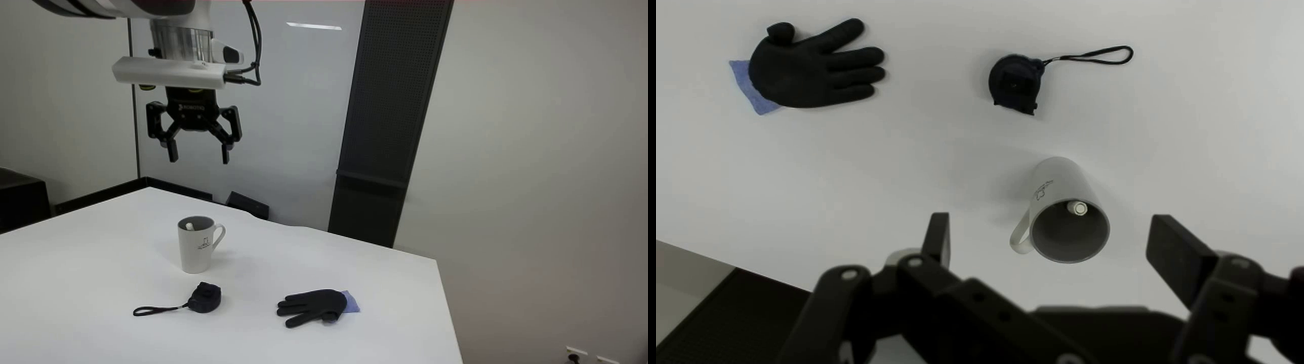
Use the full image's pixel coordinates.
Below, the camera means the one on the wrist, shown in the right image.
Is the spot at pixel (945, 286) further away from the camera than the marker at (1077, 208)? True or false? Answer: false
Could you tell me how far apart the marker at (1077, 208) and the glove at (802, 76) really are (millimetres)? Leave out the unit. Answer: 355
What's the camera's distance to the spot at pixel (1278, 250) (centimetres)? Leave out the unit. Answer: 54.3
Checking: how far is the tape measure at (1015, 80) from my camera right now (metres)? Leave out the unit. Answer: 0.424
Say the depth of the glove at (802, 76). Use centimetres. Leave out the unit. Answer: 44.7
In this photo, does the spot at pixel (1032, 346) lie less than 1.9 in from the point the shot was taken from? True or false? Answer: false
